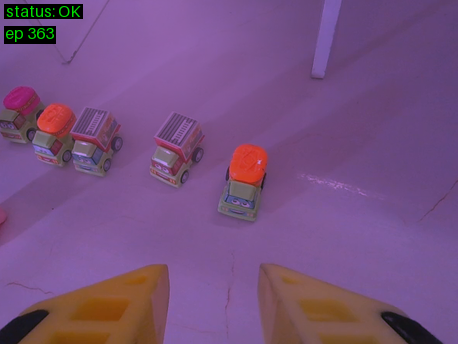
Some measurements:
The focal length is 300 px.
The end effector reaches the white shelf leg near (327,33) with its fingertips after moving 90 millimeters right, 63 millimeters up and 195 millimeters forward.
